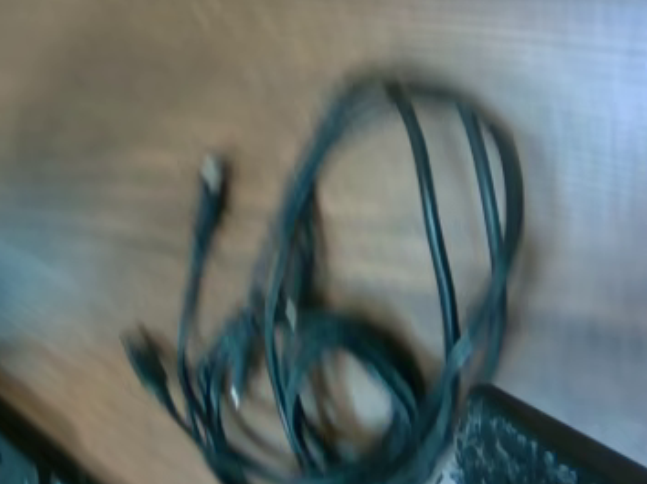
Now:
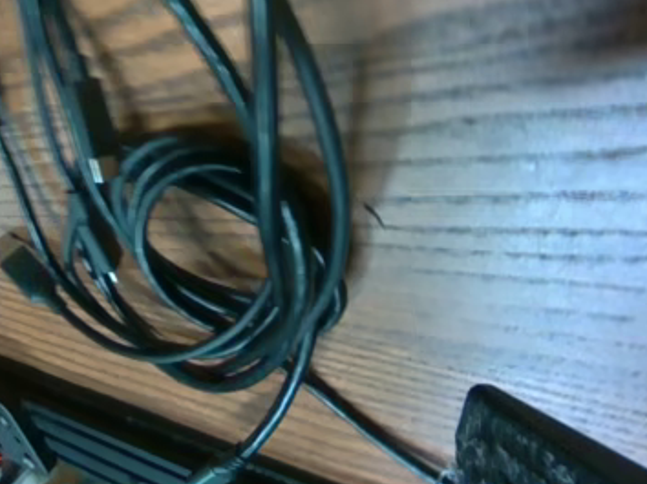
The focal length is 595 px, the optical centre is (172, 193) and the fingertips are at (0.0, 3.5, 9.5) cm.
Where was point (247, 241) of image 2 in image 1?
[356, 407]
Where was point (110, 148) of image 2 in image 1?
[302, 305]
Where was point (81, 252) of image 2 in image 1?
[212, 366]
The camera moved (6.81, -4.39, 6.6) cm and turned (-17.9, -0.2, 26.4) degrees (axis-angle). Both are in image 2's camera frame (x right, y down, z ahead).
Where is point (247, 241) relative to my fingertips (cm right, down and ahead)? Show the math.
Same point in image 1: (356, 407)
Lens distortion: small
Without the rotation = (356, 407) rotated by (17.9, 0.2, -26.4) degrees = (383, 120)
Disparity in x = 383 - 247 = 136 px
Pixels from centre = 383 - 172 = 211 px
Depth = (focal length * move right - pixels from centre * move ahead) / disparity = (595 * 6.81 - 211 * 6.6) / 136 = (4051.95 - 1392.6) / 136 = 2659.35 / 136 = 19.6 cm
Right of the camera = (x - centre x) * depth / focal length = (247 - 172) * 19.6 / 595 = 2.5 cm
Down from the camera = (y - centre y) * depth / focal length = (241 - 193) * 19.6 / 595 = 1.6 cm
Offset = (right, down, depth) - fingertips = (2.5, 1.6, 19.6) - (0.0, 3.5, 9.5) = (2.5, -1.9, 10.1) cm
Between the fingers? no
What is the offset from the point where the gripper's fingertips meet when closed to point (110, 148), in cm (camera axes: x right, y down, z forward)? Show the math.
Same point in image 1: (302, 305)
Lens distortion: small
Without the rotation = (302, 305) rotated by (17.9, 0.2, -26.4) degrees = (299, 53)
Disparity in x = 299 - 110 = 189 px
Pixels from centre = 299 - 172 = 127 px
Depth = (focal length * move right - pixels from centre * move ahead) / disparity = (595 * 6.81 - 127 * 6.6) / 189 = (4051.95 - 838.2) / 189 = 3213.75 / 189 = 17.0 cm
Right of the camera = (x - centre x) * depth / focal length = (110 - 172) * 17.0 / 595 = -1.8 cm
Down from the camera = (y - centre y) * depth / focal length = (148 - 193) * 17.0 / 595 = -1.3 cm
Offset = (right, down, depth) - fingertips = (-1.8, -1.3, 17.0) - (0.0, 3.5, 9.5) = (-1.8, -4.8, 7.5) cm
Between the fingers? no
